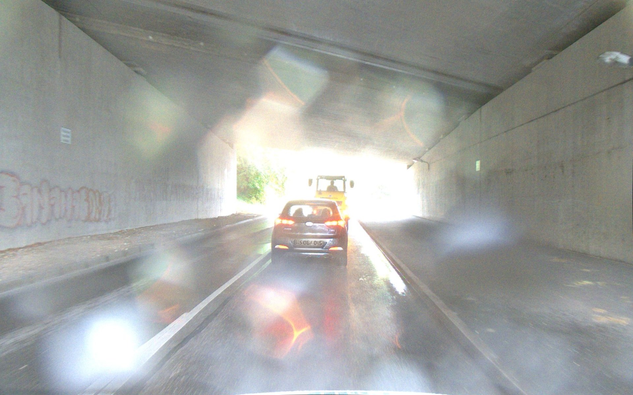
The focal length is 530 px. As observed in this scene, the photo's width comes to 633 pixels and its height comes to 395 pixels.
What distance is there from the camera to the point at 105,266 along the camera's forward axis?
11301 millimetres

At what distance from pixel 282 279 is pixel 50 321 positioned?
15.0 feet

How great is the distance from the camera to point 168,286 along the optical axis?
9025 mm

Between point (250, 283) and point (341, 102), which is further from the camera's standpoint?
point (341, 102)

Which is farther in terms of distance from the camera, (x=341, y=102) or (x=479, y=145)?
(x=341, y=102)

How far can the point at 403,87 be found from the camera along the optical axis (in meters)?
23.8

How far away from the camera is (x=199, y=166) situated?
29240 mm

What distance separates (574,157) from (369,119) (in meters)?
15.8

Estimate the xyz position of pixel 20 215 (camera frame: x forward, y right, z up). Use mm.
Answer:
(12749, -7216, -481)

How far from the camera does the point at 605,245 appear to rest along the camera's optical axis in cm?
1268

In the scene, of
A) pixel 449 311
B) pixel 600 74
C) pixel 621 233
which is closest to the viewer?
pixel 449 311

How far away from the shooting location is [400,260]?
1222cm

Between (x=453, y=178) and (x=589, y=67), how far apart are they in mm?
15897

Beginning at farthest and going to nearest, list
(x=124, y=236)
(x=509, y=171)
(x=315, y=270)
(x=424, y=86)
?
(x=424, y=86) > (x=509, y=171) > (x=124, y=236) > (x=315, y=270)

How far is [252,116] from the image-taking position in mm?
29406

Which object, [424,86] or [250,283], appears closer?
[250,283]

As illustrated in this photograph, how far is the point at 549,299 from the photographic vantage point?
296 inches

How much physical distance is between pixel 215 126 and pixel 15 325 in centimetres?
2715

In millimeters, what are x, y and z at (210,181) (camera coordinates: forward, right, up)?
(32043, -6675, 717)

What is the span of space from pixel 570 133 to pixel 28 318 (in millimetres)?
13576

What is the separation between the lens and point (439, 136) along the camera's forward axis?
110 feet

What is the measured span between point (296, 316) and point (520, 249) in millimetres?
7090

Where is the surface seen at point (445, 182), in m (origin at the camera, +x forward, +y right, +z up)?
(31.31, 7.27, 0.66)
